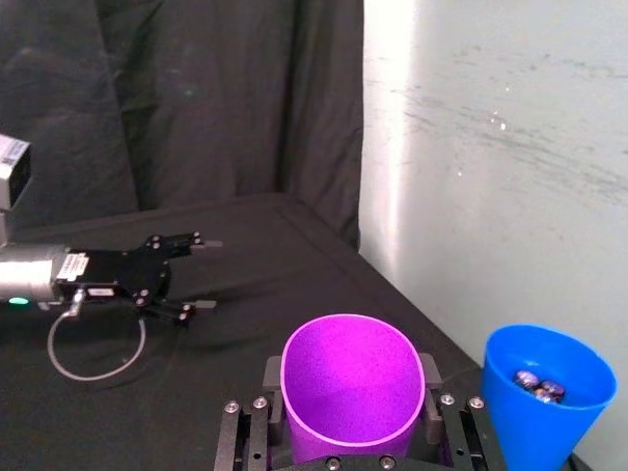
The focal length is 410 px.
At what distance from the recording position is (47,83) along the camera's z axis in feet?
2.172

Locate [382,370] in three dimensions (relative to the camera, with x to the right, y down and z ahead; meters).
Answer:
(0.028, 0.055, 0.166)

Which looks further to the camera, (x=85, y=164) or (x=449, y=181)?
(x=449, y=181)

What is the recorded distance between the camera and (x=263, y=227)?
0.756 meters

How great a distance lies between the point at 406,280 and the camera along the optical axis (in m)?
1.094

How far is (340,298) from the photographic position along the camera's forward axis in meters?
0.564

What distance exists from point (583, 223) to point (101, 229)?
2.621ft

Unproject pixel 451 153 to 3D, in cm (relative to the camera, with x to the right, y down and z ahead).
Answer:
(28.1, -16.9, 83.4)

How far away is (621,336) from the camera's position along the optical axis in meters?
0.565

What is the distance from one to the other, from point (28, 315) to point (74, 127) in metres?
0.344

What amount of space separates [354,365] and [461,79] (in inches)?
29.30

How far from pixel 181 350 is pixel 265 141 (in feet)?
1.681

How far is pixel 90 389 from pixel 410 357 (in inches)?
15.42

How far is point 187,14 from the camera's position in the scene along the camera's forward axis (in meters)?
0.714

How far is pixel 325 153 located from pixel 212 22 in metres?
0.341

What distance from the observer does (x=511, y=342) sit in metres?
0.245

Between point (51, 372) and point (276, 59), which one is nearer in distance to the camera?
point (51, 372)

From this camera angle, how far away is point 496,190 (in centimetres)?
73.6

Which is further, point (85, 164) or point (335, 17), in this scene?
point (335, 17)

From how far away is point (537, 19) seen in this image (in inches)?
23.80

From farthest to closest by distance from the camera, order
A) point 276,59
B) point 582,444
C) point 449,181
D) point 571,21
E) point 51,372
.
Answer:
point 449,181, point 276,59, point 582,444, point 571,21, point 51,372

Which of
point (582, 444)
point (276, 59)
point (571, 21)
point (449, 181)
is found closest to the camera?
point (571, 21)

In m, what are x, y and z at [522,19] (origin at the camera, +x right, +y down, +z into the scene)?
(0.324, -0.336, 0.627)
